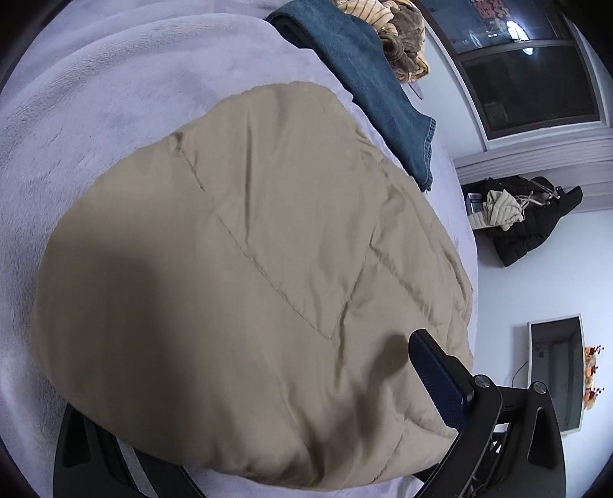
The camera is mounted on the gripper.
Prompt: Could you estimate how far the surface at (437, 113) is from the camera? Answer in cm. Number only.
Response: 126

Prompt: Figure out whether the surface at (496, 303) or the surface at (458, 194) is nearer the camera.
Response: surface at (458, 194)

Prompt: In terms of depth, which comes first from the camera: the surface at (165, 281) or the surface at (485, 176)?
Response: surface at (165, 281)

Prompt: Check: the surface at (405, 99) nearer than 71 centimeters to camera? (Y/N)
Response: Y

